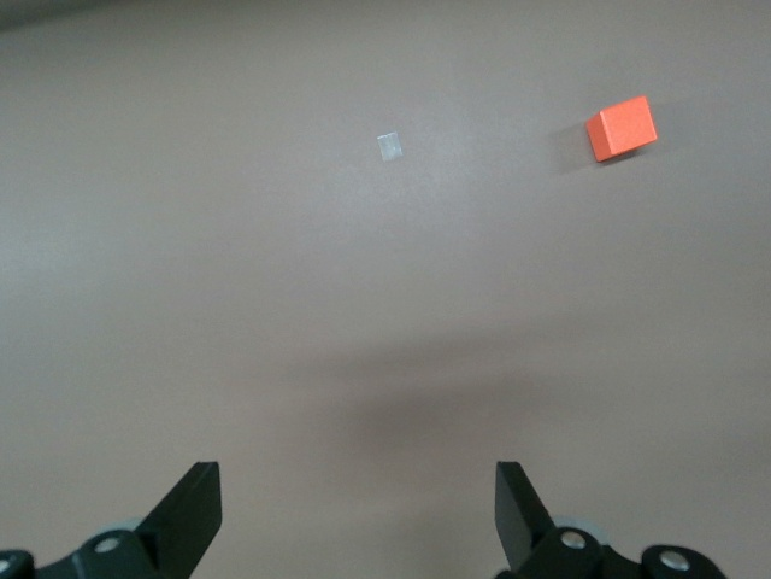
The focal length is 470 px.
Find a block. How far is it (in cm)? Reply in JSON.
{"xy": [622, 127], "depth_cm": 49.6}
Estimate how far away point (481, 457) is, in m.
0.59
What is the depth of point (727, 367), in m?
0.56
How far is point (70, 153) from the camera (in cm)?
59.2
